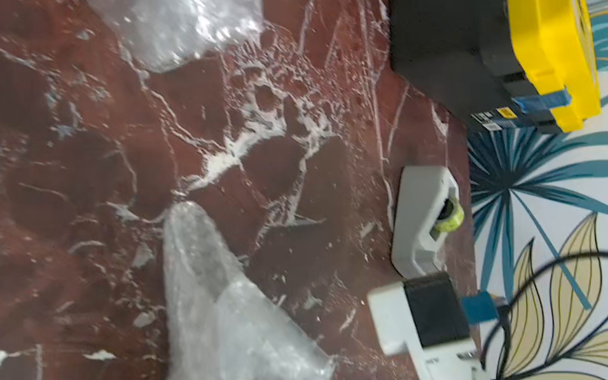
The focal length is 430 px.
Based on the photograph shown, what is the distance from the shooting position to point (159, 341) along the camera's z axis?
0.240m

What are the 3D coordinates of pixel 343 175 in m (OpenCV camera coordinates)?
(0.035, -0.015, 0.411)

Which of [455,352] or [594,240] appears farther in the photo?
[594,240]

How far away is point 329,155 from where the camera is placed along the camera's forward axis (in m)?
0.395

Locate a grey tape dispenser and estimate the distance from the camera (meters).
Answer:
[423,219], 0.479 meters

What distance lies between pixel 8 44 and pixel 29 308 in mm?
113

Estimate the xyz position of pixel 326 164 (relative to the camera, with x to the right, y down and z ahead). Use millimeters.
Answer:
(18, -23, 390)

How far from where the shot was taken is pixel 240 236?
29.6cm

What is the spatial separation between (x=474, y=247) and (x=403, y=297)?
605 mm

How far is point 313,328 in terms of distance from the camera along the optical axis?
1.175 feet

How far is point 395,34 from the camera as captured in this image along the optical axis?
1.696 ft

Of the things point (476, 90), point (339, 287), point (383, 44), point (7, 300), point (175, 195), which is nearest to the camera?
point (7, 300)

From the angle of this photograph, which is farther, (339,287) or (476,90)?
(476,90)

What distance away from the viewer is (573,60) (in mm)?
476

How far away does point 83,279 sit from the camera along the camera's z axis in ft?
0.673

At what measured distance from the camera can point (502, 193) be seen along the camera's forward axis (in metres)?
0.767

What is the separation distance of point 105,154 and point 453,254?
53.9 cm

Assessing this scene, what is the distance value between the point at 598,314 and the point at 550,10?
467 mm
